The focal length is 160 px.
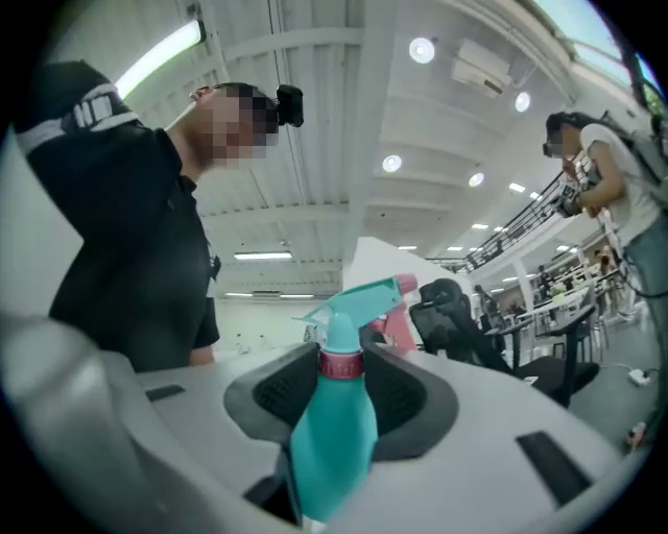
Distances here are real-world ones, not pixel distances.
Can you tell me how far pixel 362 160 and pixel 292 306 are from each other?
5.786 m

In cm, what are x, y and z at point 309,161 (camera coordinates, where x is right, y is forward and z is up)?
(-33.5, 154.9, 116.3)

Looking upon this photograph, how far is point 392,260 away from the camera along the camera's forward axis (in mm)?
4201

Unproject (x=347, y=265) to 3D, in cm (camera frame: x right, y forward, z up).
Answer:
(16.6, 351.8, 0.5)

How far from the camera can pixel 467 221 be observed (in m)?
5.675

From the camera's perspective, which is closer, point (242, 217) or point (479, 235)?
point (242, 217)

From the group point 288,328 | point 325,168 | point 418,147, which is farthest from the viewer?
point 288,328

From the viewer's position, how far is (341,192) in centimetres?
198.3

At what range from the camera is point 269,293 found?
541.2cm

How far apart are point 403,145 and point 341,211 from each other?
3.675 metres

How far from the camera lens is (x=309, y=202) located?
2133 millimetres

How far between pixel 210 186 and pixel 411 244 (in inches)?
318.11

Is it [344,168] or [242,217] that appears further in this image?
[242,217]

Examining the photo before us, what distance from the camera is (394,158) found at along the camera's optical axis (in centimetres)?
358.2

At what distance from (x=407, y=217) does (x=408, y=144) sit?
312.1 cm

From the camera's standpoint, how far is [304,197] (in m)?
2.022

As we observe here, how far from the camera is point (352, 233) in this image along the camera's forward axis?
7.996 feet

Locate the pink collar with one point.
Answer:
(340, 364)
